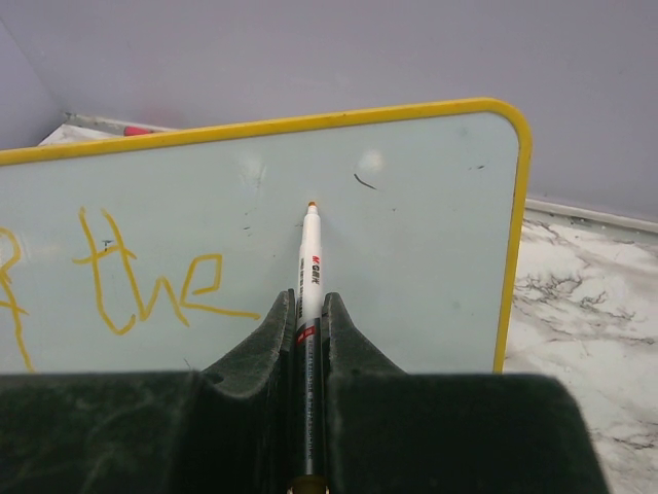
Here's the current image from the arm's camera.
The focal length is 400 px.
**Please tell me whether the white marker near (308, 262) or pixel (504, 195) is farther from the camera.**
Pixel (504, 195), I'd say.

**How much distance separates the camera from pixel (346, 176), in cm?**
It's 19 cm away.

**If I'm looking through this camera, how far away is pixel (25, 124), in cm?**
It's roughly 65 cm from the lens.

**Would you say pixel (23, 142) is behind pixel (300, 68), depth-wise, from the camera's view? Answer yes or no.**
Yes.

**Pixel (225, 84) vs pixel (67, 222): is the first one farther from the camera? Answer yes or no.**
Yes.

